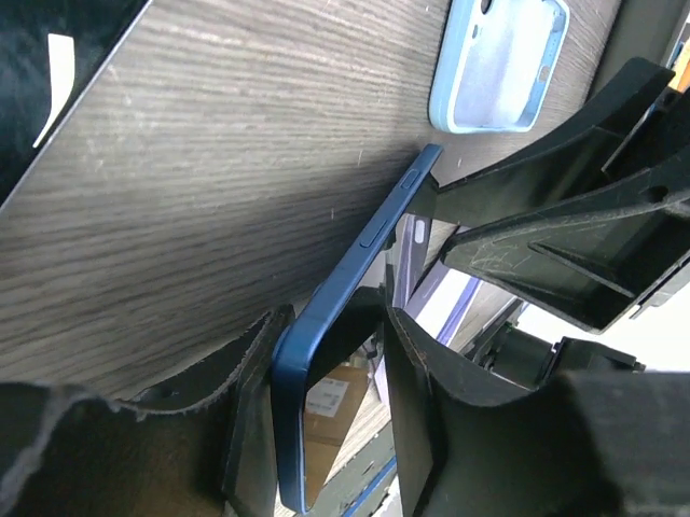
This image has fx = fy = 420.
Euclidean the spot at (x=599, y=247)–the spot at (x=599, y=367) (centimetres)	33.0
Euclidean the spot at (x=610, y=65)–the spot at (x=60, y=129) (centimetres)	54.3
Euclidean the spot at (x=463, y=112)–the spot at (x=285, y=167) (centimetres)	12.4
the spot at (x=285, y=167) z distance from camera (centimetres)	12.8
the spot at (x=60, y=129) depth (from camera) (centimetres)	7.7
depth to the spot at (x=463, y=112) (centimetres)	21.3
